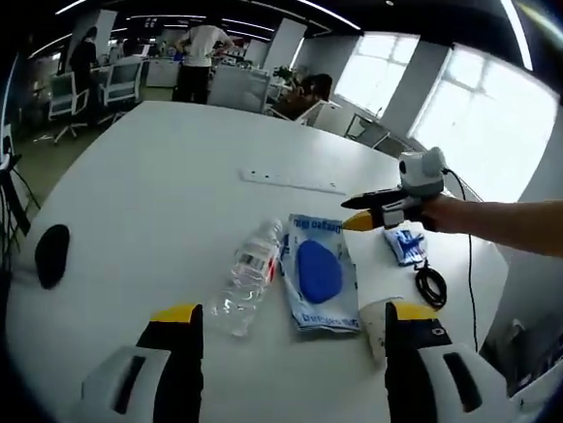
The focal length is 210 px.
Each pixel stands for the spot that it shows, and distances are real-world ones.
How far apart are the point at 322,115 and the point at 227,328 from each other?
3633mm

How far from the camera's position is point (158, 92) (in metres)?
3.30

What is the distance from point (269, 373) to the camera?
17.6 centimetres

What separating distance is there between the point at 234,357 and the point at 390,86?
12.681 feet

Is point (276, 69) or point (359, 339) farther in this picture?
point (276, 69)

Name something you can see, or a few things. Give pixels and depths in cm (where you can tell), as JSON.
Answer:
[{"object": "clear plastic bottle", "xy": [249, 288]}, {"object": "white power strip", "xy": [290, 180], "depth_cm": 50.4}, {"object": "small blue packet", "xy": [405, 245], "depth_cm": 41.6}, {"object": "black mouse", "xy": [50, 255]}, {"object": "paper cup", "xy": [376, 326], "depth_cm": 21.0}, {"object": "blue-and-white packet", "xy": [318, 280], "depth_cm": 28.6}]

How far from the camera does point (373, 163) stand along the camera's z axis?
0.93 m

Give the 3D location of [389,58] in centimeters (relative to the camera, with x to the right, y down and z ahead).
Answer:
(189.0, -280.9, 254.8)

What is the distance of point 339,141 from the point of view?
3.311 feet

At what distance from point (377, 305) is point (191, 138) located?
1.932ft

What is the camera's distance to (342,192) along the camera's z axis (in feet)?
1.81

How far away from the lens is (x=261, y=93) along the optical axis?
144.5cm

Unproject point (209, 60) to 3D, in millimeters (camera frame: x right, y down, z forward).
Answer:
(-918, -1858, 1907)

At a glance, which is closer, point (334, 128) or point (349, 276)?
point (349, 276)

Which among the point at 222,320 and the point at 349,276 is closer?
the point at 222,320

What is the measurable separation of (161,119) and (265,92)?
1120 mm

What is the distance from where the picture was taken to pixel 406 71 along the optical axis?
7.166ft

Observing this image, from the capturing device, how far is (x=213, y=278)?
24.9 cm
